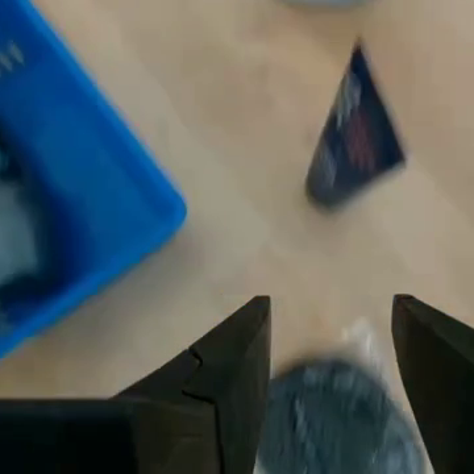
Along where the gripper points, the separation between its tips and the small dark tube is 70 millimetres.
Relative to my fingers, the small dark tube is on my right.
